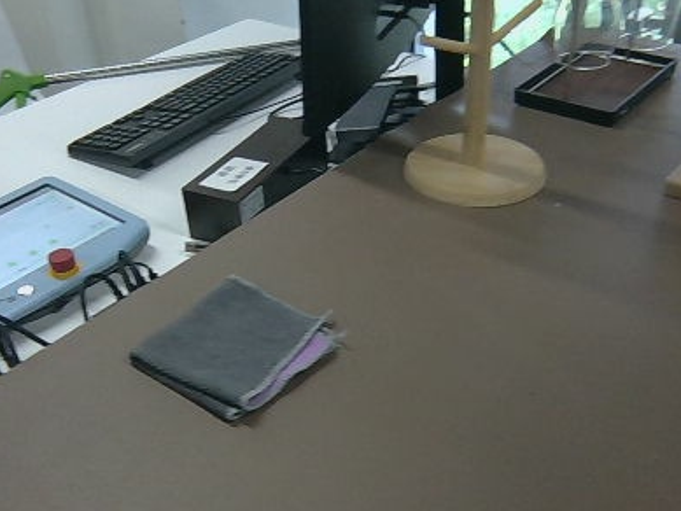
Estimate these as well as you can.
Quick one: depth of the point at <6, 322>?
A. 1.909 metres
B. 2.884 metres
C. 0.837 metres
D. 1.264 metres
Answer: C.
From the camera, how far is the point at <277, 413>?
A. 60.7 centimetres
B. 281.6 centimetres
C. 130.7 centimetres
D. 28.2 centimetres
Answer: A.
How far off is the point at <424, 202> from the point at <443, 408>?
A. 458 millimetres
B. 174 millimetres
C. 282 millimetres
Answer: C.
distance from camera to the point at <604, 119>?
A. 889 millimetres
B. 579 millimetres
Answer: A.
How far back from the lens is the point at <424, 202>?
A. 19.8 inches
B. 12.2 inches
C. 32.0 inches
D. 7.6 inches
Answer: C.
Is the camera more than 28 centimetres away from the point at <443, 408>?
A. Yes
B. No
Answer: A.
